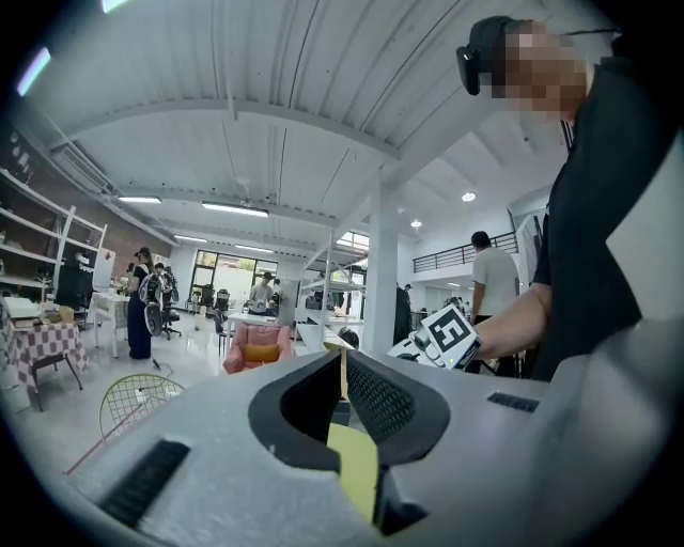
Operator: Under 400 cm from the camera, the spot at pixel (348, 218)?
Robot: Yes
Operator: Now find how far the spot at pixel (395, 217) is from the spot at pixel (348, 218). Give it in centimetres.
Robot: About 118 cm
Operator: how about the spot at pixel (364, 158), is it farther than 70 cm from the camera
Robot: Yes
